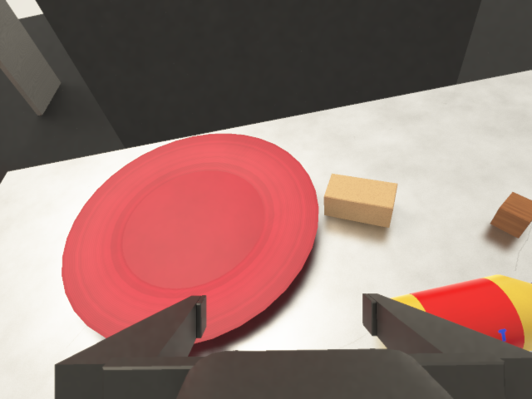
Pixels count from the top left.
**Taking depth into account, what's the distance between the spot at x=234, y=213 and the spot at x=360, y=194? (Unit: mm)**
129

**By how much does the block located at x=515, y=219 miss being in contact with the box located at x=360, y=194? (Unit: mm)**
83

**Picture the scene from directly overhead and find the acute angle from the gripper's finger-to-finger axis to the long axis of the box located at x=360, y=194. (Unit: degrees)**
22

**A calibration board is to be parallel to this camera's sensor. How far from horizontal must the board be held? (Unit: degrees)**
42

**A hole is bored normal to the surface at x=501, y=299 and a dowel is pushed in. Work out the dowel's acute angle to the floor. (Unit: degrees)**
88

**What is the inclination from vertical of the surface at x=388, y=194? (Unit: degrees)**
90

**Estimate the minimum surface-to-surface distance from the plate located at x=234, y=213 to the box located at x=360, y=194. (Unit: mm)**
5

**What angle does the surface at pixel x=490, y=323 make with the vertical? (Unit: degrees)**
64

